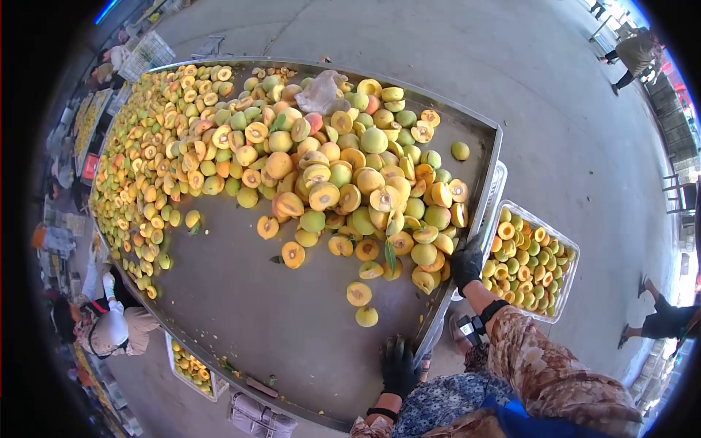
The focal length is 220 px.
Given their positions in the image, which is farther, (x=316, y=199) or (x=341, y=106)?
(x=341, y=106)

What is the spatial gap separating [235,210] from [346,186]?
0.369m

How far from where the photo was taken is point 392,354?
51.3 cm

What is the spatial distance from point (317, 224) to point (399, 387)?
1.525ft

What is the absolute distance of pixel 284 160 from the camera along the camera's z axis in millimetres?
461

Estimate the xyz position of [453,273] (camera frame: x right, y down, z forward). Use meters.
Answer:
(0.197, 0.112, 0.506)

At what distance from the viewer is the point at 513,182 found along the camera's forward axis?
1001mm

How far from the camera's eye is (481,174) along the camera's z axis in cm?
58.3

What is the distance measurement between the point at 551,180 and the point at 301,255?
146.3 cm

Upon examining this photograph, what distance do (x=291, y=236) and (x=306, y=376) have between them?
428mm

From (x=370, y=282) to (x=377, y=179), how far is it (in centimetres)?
26.3

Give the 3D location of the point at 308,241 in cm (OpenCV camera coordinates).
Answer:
(-15.7, 3.8, 54.4)

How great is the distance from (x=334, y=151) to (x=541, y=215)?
1.189 meters

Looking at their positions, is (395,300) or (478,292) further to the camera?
(395,300)

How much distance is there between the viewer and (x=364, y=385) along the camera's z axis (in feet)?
1.820

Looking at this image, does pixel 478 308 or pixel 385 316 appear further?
pixel 385 316

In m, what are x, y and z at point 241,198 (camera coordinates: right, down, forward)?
(-0.362, -0.076, 0.547)

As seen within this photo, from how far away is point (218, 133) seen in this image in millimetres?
453

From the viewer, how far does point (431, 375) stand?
91.2 centimetres

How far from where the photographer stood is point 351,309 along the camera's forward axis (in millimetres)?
563

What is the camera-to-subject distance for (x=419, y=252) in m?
0.493

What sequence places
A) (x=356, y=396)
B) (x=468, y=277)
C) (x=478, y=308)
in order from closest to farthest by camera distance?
(x=478, y=308) → (x=468, y=277) → (x=356, y=396)

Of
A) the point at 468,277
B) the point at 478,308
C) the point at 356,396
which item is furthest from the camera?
the point at 356,396
